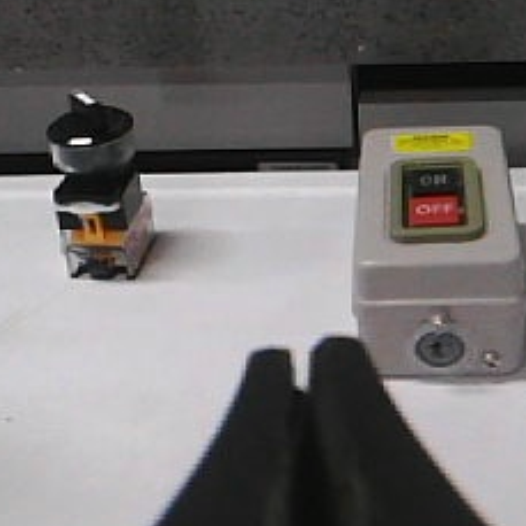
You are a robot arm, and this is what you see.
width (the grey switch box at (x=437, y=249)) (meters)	0.055
